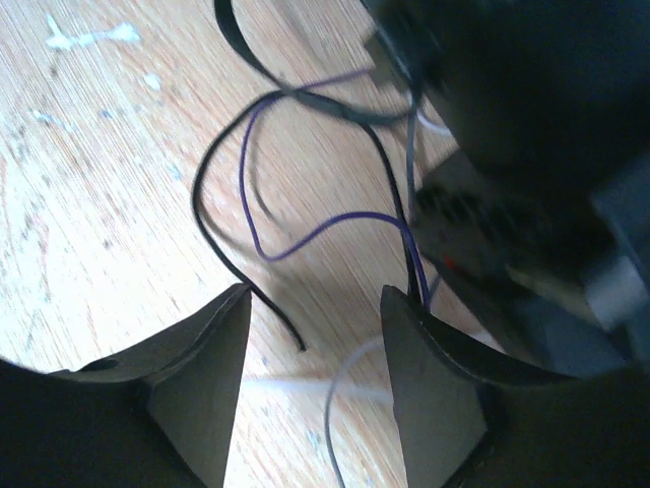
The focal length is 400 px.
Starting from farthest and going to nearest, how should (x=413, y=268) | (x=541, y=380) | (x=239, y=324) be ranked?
(x=413, y=268), (x=239, y=324), (x=541, y=380)

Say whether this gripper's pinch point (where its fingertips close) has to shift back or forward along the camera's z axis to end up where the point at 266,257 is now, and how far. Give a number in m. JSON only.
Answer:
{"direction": "forward", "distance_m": 0.022}

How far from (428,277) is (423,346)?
0.080m

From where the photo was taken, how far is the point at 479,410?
6.1 centimetres

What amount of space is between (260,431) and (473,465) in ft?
0.411

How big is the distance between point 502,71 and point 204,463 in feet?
0.352

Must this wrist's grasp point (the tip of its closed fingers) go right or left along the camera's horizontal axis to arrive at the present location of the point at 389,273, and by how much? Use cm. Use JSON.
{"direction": "right", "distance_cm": 3.2}

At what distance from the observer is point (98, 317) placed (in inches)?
6.80

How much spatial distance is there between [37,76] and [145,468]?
18.0 cm

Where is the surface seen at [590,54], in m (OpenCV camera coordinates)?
(0.048, -0.035, 0.072)

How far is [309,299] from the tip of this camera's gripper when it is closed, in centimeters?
2.3

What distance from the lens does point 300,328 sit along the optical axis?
171 mm

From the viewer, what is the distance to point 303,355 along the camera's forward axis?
0.562 ft

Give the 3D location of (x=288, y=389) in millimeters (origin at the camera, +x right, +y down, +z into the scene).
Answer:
(-17, 62, 172)

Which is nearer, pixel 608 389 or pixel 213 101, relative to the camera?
pixel 608 389

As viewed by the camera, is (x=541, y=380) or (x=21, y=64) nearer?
(x=541, y=380)

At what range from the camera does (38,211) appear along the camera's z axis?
0.172 metres

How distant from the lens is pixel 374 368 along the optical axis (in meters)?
0.171

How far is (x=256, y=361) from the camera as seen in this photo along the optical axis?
0.564ft

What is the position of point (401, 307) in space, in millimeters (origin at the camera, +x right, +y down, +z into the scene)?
(22, 18, 118)

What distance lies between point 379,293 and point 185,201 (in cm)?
9.2

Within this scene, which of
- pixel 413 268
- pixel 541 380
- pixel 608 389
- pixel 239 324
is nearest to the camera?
pixel 608 389

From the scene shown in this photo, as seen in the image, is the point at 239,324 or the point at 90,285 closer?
the point at 239,324

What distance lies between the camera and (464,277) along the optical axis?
10.3 cm

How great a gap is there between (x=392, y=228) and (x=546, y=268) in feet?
0.326

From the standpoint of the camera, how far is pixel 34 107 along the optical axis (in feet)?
0.562

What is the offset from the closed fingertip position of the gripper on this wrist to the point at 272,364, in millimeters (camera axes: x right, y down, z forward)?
(-18, 33, 23)
